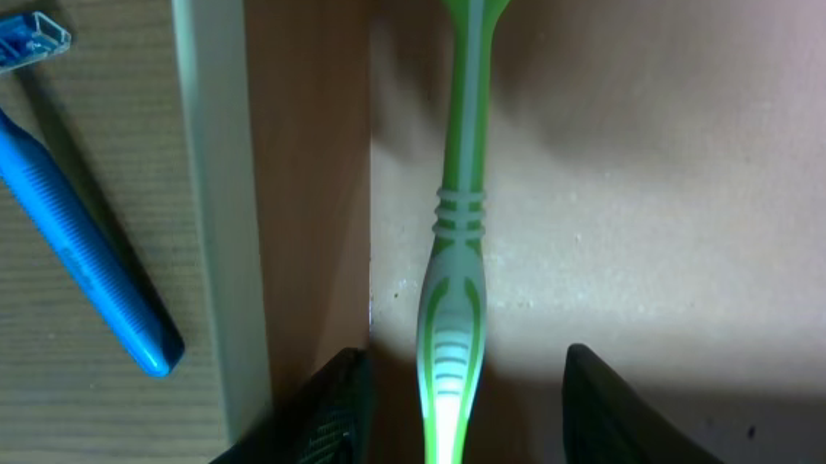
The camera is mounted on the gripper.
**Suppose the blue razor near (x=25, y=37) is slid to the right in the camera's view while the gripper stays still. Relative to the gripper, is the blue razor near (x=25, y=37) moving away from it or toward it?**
toward it

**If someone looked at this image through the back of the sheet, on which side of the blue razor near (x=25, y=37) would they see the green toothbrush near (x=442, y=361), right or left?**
left

